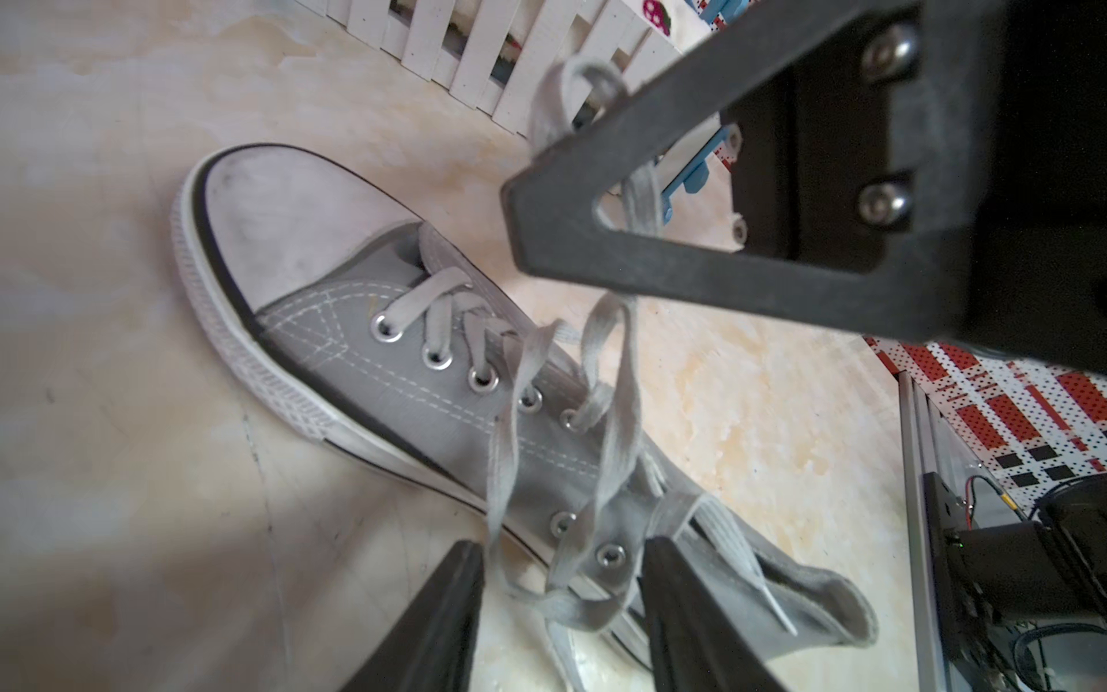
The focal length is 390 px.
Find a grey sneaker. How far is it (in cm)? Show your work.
Pixel: (359, 325)
Edges: (228, 149), (780, 654)
Span in the image = sqrt((780 - 228)^2 + (654 - 149)^2) = 748 px
Physical span ≈ 22.7 cm
Depth = focal length * physical span / span in the image = 390 * 22.7 / 748 = 11.8 cm
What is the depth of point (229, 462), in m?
0.114
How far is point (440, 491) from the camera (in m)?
0.131
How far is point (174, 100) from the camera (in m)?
0.156
